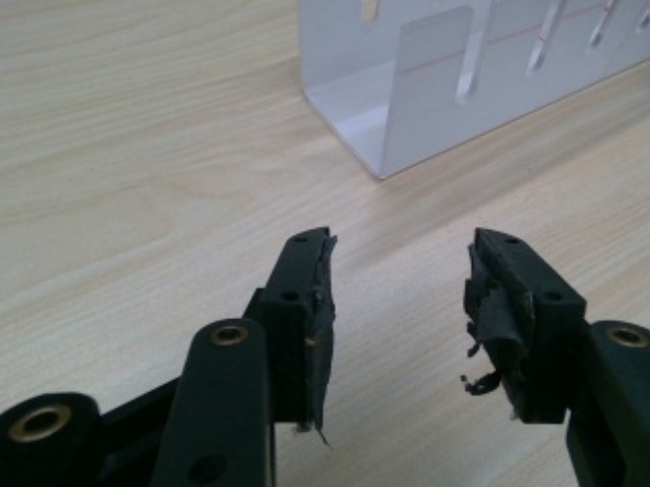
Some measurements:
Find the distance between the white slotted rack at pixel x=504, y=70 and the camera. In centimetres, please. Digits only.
17.4
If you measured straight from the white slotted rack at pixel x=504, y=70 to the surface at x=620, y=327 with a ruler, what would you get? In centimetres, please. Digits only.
13.9
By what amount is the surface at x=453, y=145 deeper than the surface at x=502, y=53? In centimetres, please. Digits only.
3.0
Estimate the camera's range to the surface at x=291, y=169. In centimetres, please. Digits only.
19.0
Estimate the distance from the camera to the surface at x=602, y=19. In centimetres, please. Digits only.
18.3
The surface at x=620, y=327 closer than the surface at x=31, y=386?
yes
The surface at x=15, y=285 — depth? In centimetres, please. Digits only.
15.9
